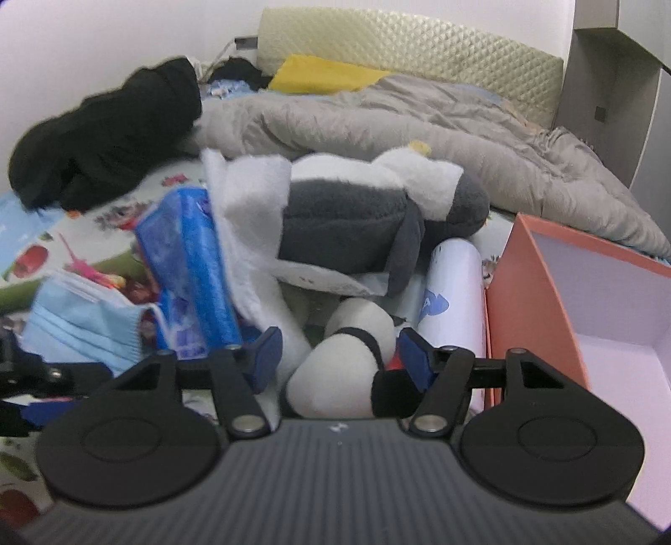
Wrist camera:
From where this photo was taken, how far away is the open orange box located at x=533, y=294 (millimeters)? Roughly 183 mm
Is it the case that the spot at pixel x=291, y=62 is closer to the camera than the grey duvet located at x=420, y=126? No
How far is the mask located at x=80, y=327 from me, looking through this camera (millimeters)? Roughly 193 mm
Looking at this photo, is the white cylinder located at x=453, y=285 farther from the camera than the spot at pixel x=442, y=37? No
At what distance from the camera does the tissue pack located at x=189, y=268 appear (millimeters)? Roughly 199 mm
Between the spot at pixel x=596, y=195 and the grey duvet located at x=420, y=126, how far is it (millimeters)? Roughly 431 mm
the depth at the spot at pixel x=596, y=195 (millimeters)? Roughly 501 mm
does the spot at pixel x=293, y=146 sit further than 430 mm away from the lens Yes
